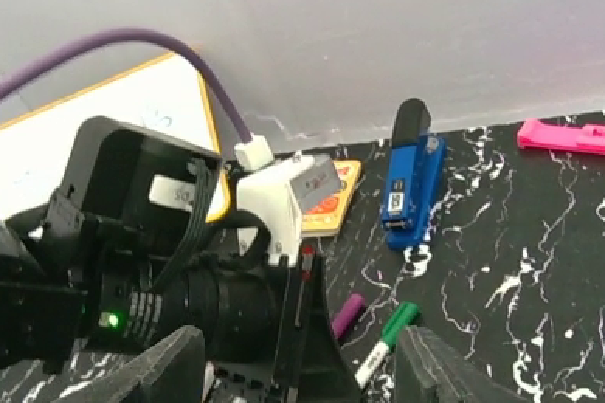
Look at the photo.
<question>teleop check: sideways distance from claw to the blue stapler located at 408,177 (centimetres)?</question>
<answer>8.1 centimeters right</answer>
<question>How far laterally do the gripper fingers have to travel to be aligned with the green pen located at 369,361 (centimetres)?</question>
<answer>3.9 centimeters right</answer>
<question>The blue stapler located at 408,177 — how far ahead of the fingertips along the approach axis (centimetres)?</question>
<answer>about 31.7 centimeters</answer>
<question>how far in front of the tool tip is the green pen located at 369,361, along the approach
[centimetres]</question>
<answer>about 15.5 centimeters</answer>
